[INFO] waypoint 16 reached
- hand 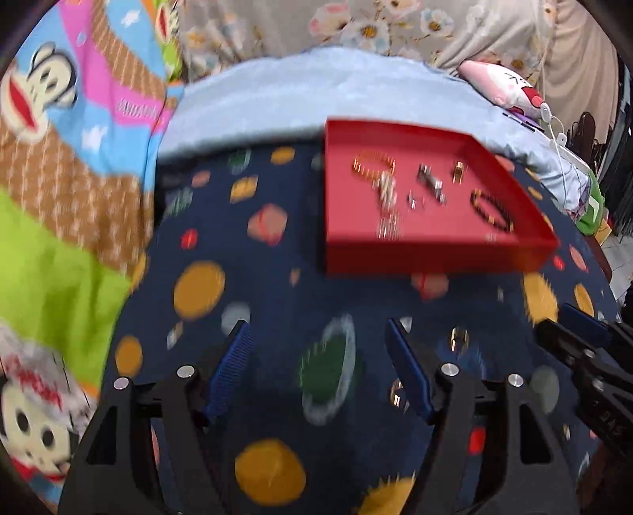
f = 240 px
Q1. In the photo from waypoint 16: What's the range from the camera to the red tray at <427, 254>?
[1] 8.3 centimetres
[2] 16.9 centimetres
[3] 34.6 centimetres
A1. 2

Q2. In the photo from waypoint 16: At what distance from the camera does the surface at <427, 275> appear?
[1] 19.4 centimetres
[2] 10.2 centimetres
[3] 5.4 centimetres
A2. 1

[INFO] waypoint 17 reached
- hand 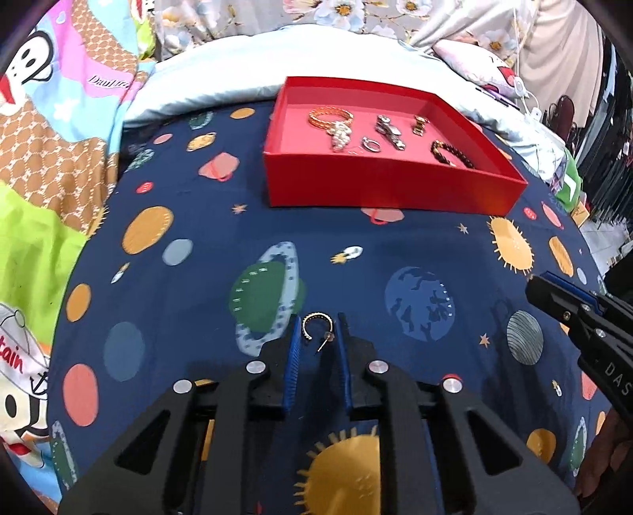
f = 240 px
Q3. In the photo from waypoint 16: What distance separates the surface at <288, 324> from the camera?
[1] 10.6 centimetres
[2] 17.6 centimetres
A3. 2

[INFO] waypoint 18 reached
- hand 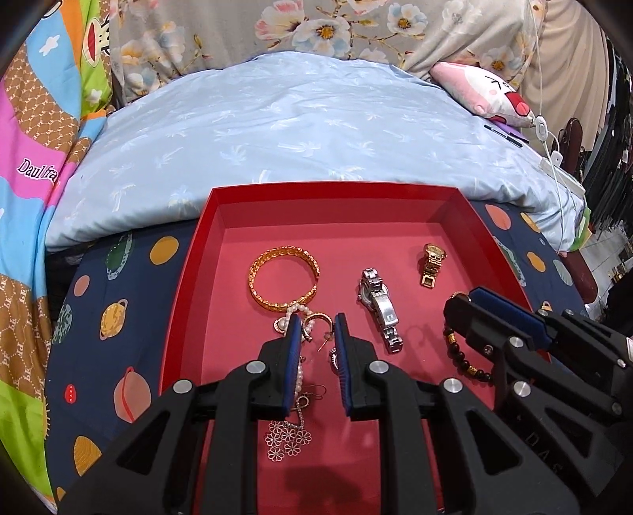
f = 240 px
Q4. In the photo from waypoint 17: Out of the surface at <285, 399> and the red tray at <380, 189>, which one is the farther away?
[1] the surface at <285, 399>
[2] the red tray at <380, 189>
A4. 2

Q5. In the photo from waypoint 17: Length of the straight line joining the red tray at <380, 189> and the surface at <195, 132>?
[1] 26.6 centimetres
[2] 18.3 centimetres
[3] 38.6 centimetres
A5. 1

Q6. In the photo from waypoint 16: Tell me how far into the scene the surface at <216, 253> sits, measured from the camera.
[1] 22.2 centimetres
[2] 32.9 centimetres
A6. 1

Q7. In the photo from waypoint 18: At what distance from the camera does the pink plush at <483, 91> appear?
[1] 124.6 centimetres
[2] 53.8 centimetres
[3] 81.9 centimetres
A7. 2

